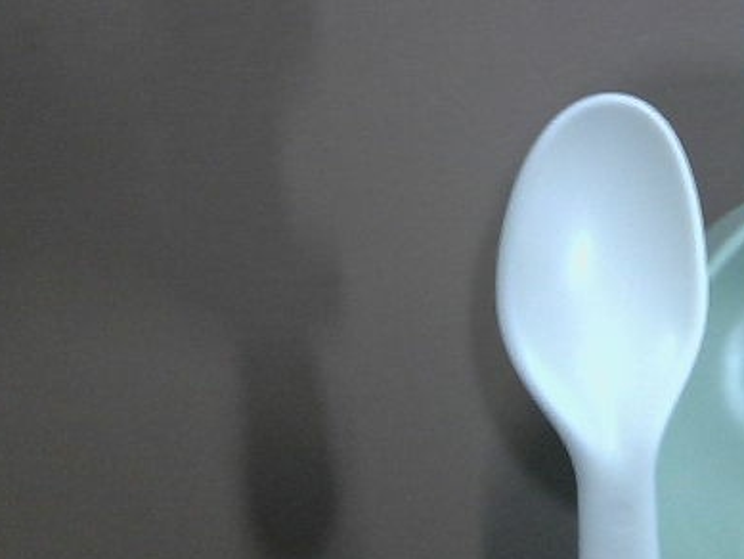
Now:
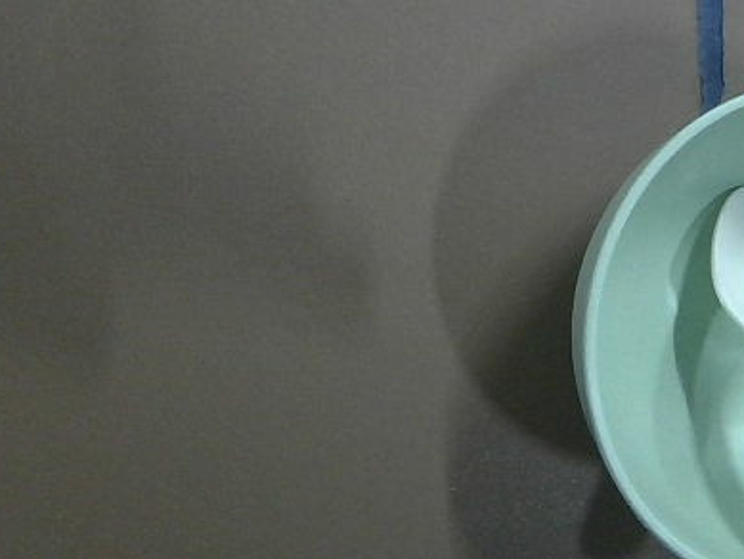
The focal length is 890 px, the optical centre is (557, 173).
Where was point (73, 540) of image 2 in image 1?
out of view
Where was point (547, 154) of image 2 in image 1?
hidden
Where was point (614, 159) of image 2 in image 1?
hidden
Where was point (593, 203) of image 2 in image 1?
hidden
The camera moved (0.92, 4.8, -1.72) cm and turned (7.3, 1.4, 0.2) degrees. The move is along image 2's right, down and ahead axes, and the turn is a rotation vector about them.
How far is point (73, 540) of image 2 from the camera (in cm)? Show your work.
Same point in image 1: out of view, so can't triangulate
Estimated depth: about 22.8 cm
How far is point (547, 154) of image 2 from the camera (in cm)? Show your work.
Same point in image 1: hidden, so can't triangulate
Estimated depth: about 27.1 cm
